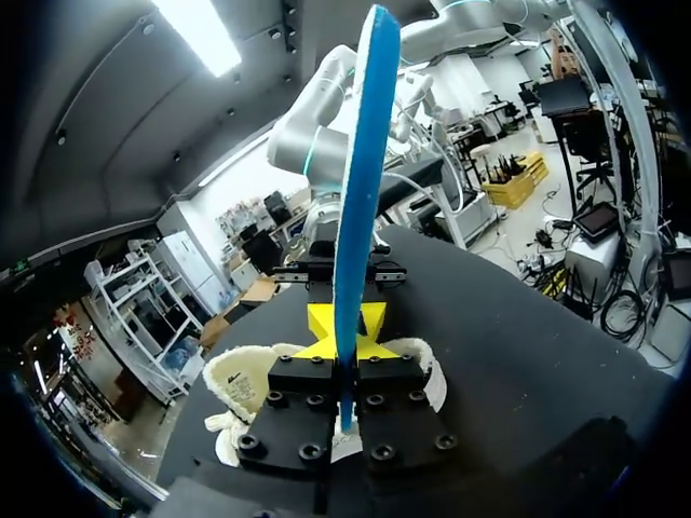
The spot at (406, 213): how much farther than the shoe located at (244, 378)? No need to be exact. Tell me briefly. Just about 2051mm.
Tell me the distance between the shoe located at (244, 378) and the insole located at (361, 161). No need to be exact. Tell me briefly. Straight line: 188mm.
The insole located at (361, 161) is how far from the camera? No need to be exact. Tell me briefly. Depth: 55mm.
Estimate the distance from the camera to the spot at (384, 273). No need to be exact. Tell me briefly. It's 231mm away.
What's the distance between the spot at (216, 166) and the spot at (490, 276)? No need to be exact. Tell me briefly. About 4802mm, straight-line.
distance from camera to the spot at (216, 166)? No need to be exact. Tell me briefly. Depth: 3753mm.
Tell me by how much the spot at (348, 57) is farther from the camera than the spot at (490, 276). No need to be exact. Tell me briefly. About 201mm further away.
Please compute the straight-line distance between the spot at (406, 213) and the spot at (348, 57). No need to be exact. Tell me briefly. Somewhere around 1861mm.
